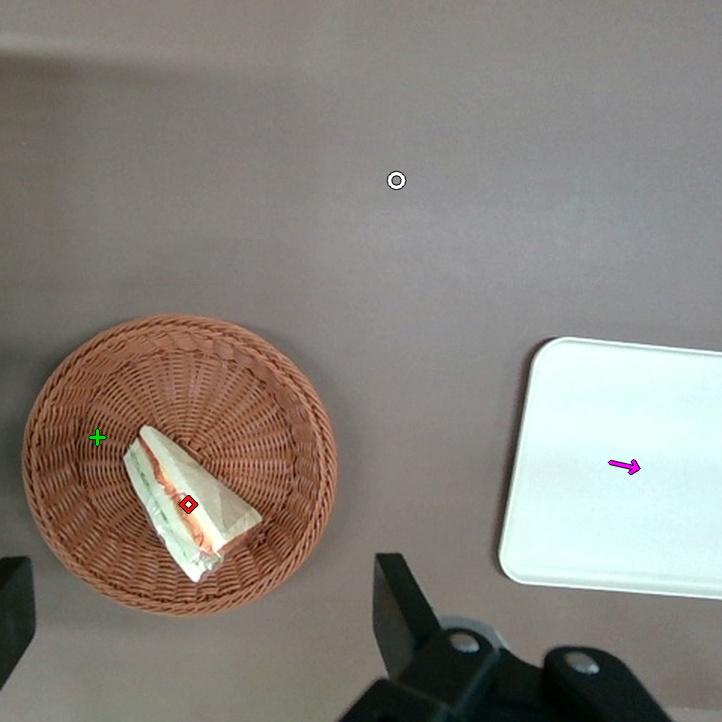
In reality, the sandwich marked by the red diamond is 67 mm wide.
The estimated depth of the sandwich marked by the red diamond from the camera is 502 mm.
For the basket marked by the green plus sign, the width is 289 mm.
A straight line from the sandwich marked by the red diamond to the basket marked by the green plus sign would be 135 mm long.
